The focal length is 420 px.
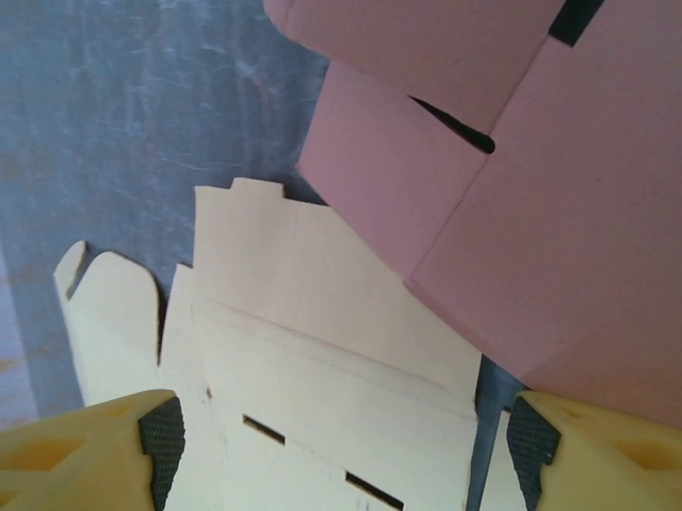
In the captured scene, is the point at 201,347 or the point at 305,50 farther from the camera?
the point at 201,347

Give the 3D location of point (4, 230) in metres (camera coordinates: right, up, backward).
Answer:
(-0.329, 0.021, -0.398)

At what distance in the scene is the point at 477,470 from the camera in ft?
0.345

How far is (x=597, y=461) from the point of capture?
0.207 feet

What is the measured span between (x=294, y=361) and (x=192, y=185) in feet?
0.248

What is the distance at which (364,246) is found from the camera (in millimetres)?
108

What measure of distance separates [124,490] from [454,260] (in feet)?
0.233

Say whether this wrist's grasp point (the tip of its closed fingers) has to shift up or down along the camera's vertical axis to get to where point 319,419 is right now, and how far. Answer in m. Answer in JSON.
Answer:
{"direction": "down", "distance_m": 0.022}

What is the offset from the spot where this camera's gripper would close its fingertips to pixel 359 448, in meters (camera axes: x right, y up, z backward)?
(0.004, -0.027, -0.038)

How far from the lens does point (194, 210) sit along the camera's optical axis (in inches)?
6.30

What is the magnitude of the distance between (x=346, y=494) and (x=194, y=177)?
125 mm

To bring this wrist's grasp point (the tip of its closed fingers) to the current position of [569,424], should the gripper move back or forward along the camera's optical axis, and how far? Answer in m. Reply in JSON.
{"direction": "back", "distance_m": 0.021}

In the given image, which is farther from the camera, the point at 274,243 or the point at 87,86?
the point at 87,86

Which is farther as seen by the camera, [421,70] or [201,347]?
[201,347]

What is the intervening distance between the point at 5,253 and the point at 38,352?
0.117 m

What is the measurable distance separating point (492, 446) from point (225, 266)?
102mm

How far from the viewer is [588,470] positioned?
0.214 ft

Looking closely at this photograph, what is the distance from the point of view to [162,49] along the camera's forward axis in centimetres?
14.4

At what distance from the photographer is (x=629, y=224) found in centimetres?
6.1

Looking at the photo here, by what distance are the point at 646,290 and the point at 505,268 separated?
0.021 metres

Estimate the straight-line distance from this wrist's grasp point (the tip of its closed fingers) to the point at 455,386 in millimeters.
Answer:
28

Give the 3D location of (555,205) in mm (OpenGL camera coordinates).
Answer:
(34, 7, -66)

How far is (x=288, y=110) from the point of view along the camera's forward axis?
0.373 feet

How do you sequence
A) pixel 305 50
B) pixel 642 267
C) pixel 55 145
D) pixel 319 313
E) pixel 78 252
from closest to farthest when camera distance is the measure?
pixel 642 267 → pixel 305 50 → pixel 319 313 → pixel 55 145 → pixel 78 252

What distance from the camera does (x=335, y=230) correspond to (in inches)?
4.45

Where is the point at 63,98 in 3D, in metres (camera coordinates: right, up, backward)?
(-0.147, 0.080, -0.215)

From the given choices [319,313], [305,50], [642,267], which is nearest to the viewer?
[642,267]
